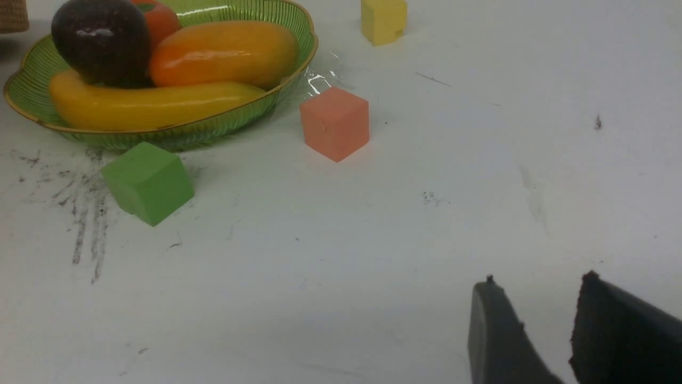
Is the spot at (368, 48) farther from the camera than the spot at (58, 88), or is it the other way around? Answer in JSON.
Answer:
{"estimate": "spot at (368, 48)"}
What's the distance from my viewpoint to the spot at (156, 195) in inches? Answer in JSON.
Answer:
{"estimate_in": 12}
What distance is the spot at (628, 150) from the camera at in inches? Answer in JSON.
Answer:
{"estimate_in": 13}
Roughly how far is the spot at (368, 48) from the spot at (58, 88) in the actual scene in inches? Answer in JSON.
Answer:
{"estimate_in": 10}
